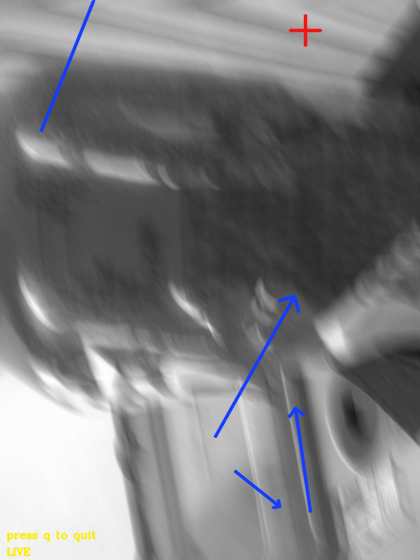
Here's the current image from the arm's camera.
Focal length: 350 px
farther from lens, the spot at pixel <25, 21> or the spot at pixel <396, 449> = The spot at pixel <396, 449>.
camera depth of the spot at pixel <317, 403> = 0.37 m.
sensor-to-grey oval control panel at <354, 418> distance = 0.40 m.
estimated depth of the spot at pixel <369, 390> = 0.07 m.
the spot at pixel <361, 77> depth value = 0.54 m.
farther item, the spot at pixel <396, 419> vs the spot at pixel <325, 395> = The spot at pixel <325, 395>.
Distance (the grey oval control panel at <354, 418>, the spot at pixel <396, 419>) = 0.38 m.
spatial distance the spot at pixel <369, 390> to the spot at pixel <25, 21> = 0.44 m.
